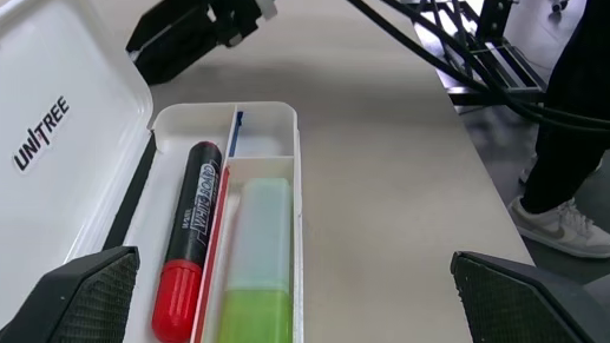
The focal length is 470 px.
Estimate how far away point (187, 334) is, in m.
0.165
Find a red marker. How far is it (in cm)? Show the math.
Position in the image: (189, 241)
Edge pixels: (168, 239), (207, 247)
Apparent size = √((207 − 168)² + (247 − 239)²) = 40 px
Real size ≈ 1.6 cm
Depth = focal length × real size ÷ apparent size = 470 × 1.6 ÷ 40 = 18.8 cm
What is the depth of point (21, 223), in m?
0.158
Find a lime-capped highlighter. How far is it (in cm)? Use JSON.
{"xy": [256, 298], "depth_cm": 16.4}
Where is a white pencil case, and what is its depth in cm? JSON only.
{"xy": [31, 177], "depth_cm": 16.7}
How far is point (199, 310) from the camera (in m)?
0.167
